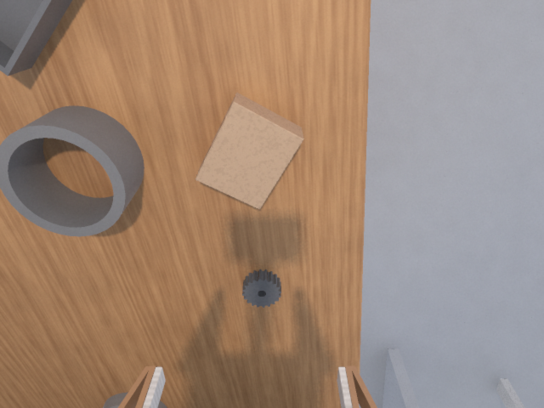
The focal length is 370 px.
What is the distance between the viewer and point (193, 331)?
428mm

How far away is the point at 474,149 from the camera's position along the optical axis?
1.03 meters

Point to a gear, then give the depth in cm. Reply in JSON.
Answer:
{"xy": [262, 288], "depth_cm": 37.3}

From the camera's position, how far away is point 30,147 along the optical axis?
288 mm

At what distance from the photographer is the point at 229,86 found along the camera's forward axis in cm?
28.4

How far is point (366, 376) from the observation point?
5.129 feet

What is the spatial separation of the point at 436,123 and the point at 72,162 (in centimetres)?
93.5

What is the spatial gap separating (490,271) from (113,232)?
1.30 metres

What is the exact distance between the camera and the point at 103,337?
43.3cm

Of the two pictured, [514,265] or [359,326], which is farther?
[514,265]

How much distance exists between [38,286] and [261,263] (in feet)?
0.79

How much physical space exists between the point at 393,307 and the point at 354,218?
113.4 cm

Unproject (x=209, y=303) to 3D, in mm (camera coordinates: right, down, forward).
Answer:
(-69, 109, 404)

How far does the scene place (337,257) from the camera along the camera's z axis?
37.1 centimetres

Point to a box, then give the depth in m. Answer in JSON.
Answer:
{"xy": [249, 151], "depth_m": 0.281}

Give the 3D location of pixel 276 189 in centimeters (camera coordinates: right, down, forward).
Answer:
(0.4, -1.3, 33.1)

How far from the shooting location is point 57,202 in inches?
12.23

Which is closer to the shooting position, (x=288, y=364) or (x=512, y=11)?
(x=288, y=364)

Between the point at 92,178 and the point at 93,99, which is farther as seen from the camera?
the point at 92,178
